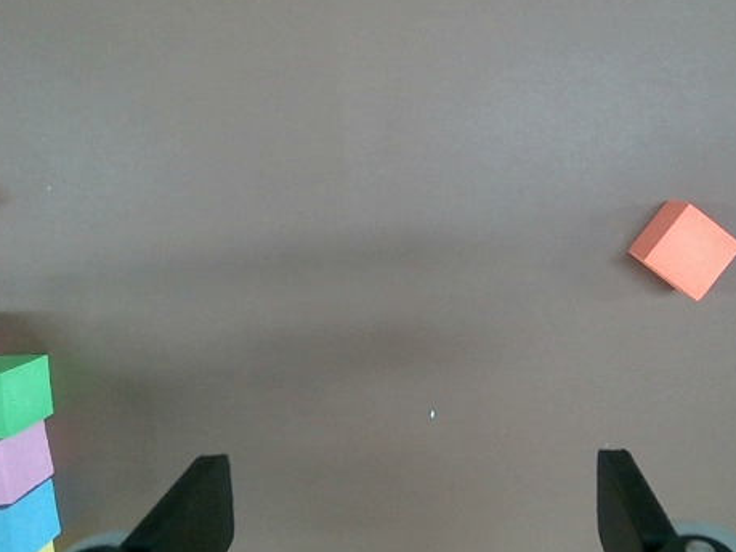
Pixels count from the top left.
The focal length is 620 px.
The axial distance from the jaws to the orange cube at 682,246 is 37cm.
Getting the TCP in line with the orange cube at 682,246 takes 21cm right and 1cm up.
